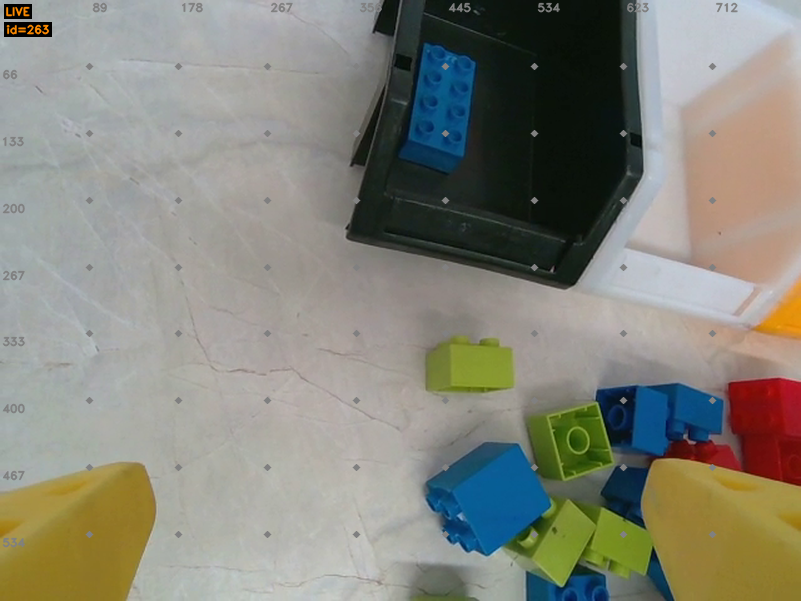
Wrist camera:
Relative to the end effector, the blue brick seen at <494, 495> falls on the right.
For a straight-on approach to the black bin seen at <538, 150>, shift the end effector 8.7 centimeters to the right and 2.5 centimeters up.
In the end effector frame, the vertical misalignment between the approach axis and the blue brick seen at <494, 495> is 9.5 centimeters down.
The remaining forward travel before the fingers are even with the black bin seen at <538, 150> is 23.5 centimeters.
